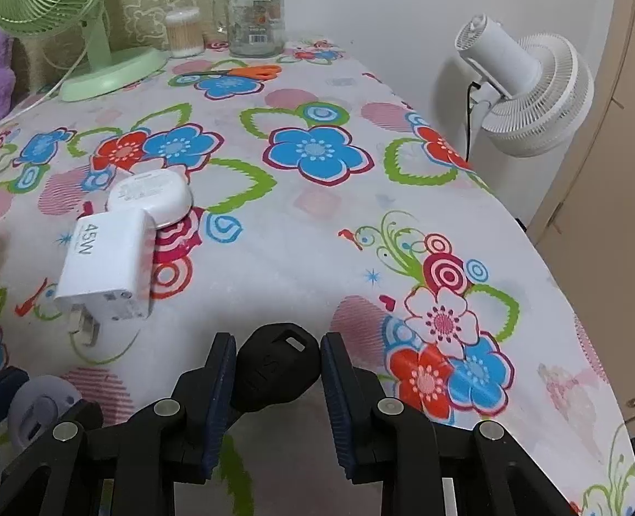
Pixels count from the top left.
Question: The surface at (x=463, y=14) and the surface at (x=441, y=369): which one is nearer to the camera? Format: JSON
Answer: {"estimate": "surface at (x=441, y=369)"}

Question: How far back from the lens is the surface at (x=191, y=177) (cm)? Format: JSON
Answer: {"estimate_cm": 22.3}

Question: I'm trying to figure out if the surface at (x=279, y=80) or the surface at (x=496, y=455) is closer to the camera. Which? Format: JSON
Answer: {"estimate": "surface at (x=496, y=455)"}

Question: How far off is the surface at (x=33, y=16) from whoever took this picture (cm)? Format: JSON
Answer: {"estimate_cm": 20.8}

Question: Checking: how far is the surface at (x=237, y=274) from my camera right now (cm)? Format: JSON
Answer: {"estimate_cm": 17.2}

